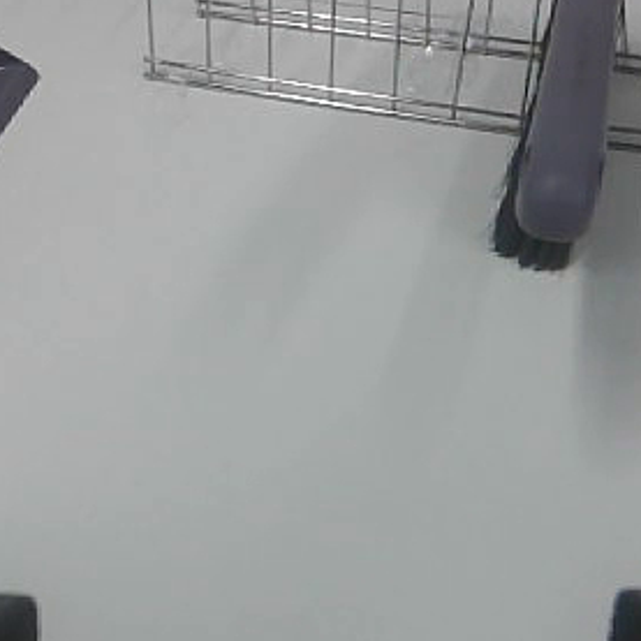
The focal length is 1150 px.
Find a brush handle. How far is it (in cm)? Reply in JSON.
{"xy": [563, 156], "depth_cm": 41.0}
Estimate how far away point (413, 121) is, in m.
0.655
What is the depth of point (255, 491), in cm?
46.7
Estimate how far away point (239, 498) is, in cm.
46.4
